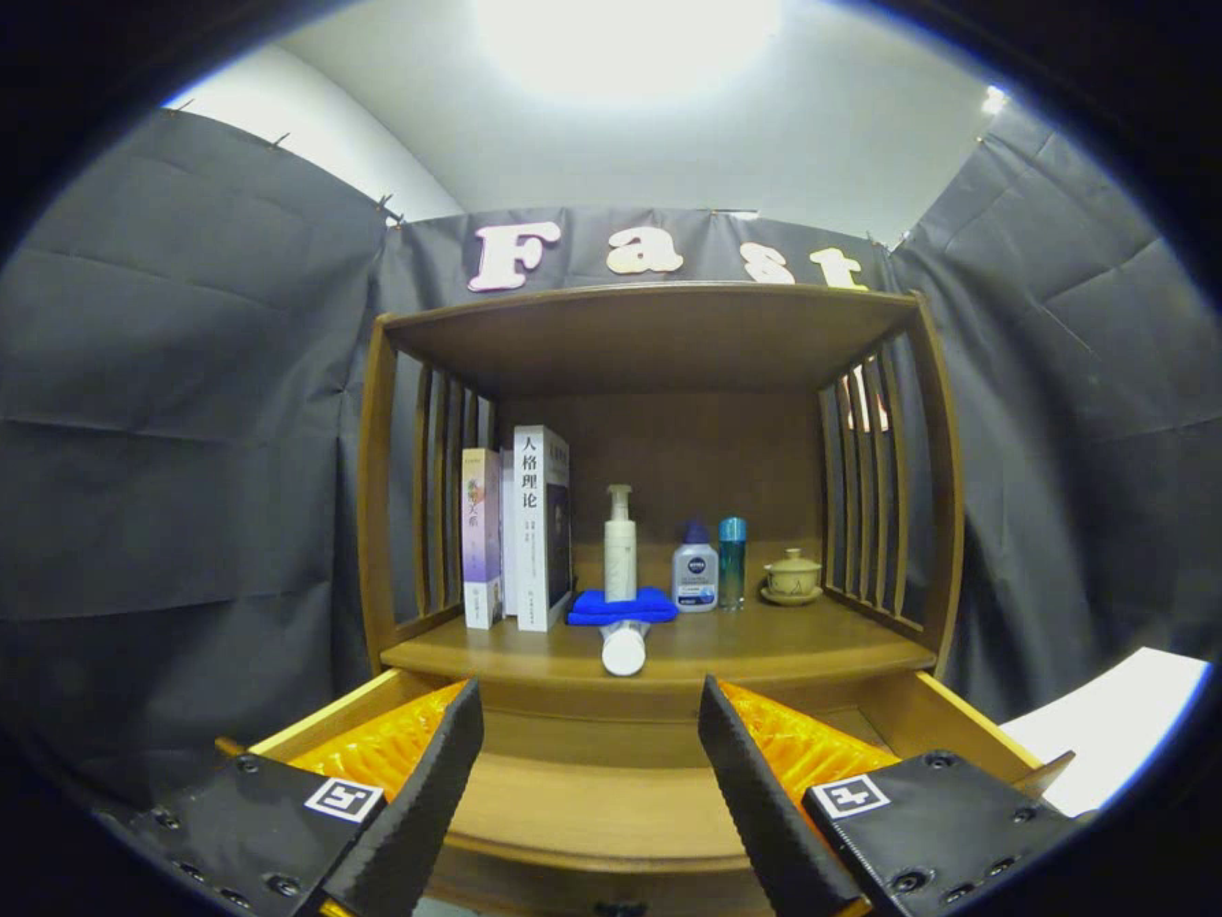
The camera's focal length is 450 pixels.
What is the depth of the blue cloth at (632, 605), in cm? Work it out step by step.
Real size ~ 12.2 cm
Edges: (572, 608), (674, 603)
Size in the image = sqrt((674 - 572)**2 + (608 - 603)**2) = 102 px
Distance from the camera = focal length * real size / size in the image = 450 * 12.2 / 102 = 53.8 cm
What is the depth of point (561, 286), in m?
1.193
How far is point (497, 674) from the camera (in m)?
0.357
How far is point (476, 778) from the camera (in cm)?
31.8
